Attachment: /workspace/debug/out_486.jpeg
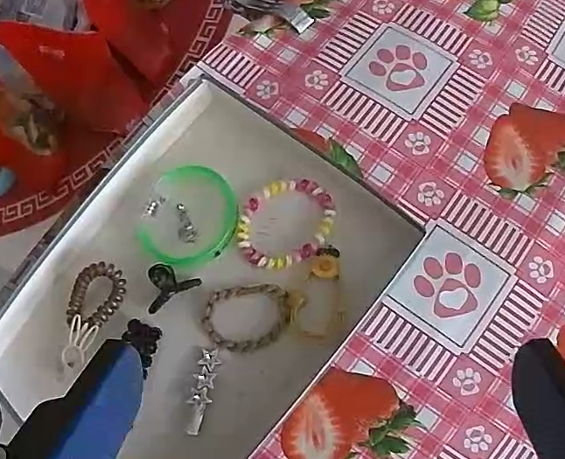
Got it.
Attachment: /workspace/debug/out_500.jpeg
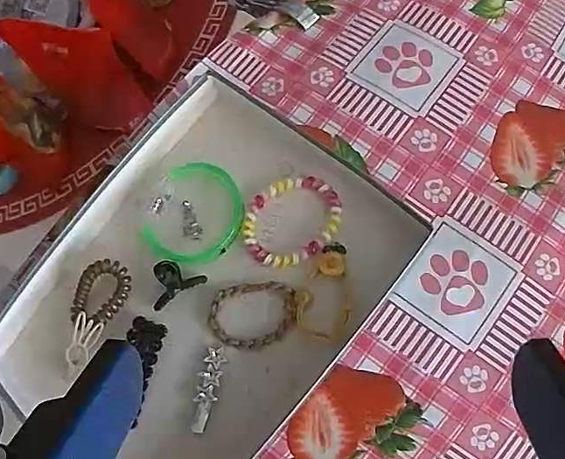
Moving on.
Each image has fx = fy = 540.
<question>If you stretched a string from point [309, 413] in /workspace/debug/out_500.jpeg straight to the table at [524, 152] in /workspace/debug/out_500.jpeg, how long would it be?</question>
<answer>About 24.8 centimetres apart.</answer>
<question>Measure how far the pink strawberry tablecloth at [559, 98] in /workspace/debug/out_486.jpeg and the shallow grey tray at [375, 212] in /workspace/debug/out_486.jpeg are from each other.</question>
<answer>About 18.2 centimetres apart.</answer>
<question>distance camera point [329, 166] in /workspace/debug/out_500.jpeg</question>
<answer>Close to 38.4 centimetres.</answer>
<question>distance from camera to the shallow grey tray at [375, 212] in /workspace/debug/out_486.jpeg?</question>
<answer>It's roughly 37.6 centimetres from the lens.</answer>
